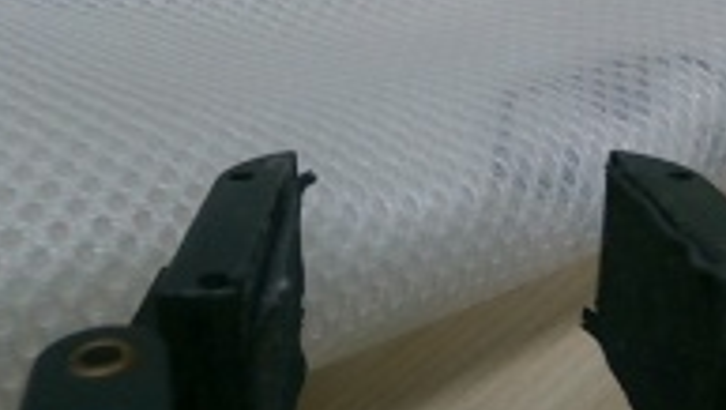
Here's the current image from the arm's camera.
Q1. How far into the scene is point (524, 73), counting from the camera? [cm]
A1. 17 cm

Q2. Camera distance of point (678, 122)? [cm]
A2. 16 cm

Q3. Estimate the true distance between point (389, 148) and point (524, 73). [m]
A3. 0.04 m

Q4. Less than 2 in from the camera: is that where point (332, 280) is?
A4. No

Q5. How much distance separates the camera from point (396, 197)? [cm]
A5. 13 cm

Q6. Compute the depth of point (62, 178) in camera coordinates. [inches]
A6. 5 in

